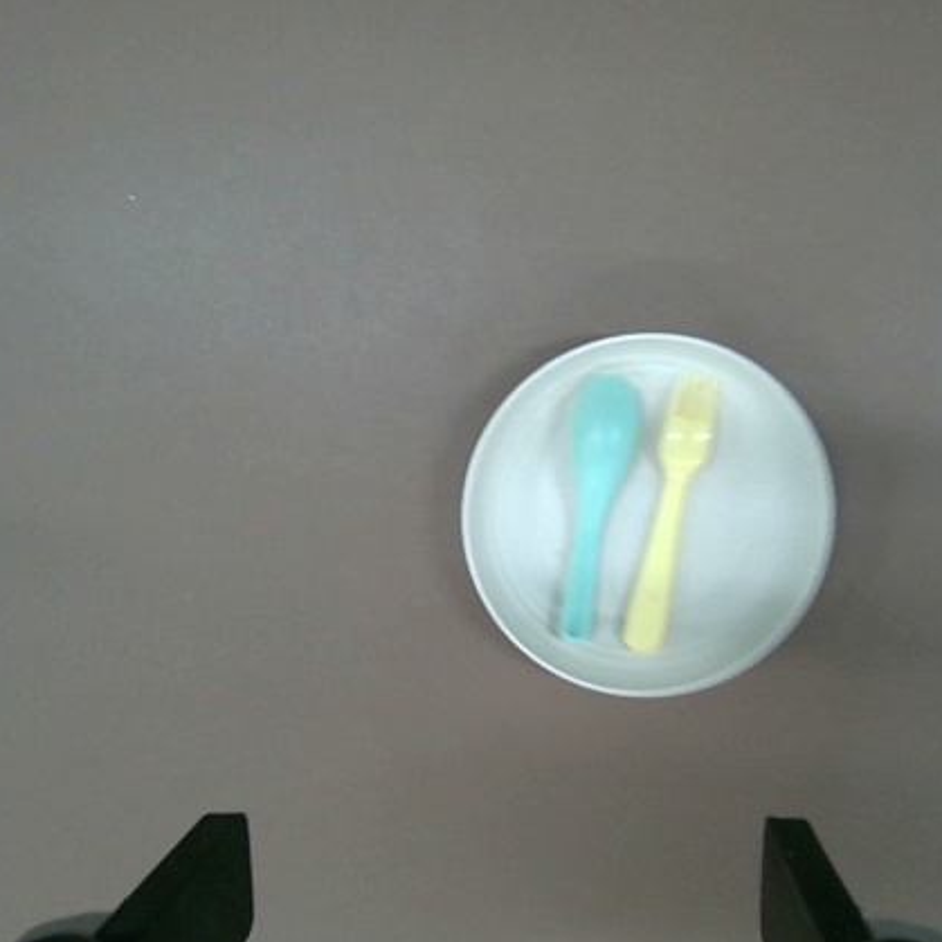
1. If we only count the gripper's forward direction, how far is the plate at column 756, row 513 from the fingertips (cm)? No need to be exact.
about 32 centimetres
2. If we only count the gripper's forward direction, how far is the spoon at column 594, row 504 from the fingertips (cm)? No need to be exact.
about 31 centimetres
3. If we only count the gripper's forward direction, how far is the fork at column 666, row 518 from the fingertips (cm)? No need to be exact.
about 31 centimetres
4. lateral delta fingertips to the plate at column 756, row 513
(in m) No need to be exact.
right by 0.12 metres
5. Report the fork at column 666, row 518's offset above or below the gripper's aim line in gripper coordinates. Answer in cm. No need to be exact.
up by 5 centimetres
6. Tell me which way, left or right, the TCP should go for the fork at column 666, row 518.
right
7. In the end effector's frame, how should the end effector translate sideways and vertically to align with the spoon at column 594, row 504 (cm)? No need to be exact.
right by 3 centimetres, up by 6 centimetres
